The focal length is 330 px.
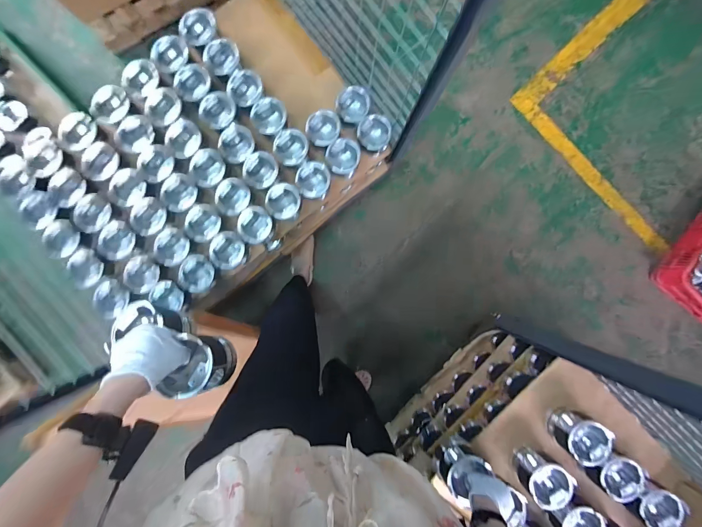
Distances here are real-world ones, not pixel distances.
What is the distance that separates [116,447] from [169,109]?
897 mm

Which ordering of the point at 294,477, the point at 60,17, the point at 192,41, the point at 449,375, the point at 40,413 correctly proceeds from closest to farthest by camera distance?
the point at 294,477 → the point at 40,413 → the point at 192,41 → the point at 449,375 → the point at 60,17

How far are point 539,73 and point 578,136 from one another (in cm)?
32.4

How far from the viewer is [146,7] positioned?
1234mm

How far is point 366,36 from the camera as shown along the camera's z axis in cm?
76.0

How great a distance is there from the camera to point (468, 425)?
37.59 inches

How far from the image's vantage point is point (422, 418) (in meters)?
1.12

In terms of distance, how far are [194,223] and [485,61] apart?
1280mm

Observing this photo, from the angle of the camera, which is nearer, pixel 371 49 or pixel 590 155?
pixel 371 49

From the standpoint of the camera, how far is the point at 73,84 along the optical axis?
1.38 meters

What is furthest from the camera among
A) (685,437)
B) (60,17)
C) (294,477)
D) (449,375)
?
(60,17)

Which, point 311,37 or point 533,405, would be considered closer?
point 533,405

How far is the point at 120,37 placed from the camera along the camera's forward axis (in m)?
1.20

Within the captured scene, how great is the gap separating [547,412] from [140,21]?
6.125ft

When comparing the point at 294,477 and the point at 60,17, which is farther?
the point at 60,17

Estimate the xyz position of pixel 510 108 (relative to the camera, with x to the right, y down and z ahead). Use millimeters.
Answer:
(673, -658, 1378)

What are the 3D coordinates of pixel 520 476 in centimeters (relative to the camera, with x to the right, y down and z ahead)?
(40.5, 50.7, 77.7)

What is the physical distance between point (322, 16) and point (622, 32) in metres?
1.37

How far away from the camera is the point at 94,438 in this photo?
1.257 feet

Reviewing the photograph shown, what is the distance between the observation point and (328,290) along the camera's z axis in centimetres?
137.0

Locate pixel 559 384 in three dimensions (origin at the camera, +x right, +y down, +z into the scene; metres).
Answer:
(0.531, 0.307, 0.829)

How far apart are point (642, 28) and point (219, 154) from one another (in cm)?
178.3

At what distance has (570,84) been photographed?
1374 mm
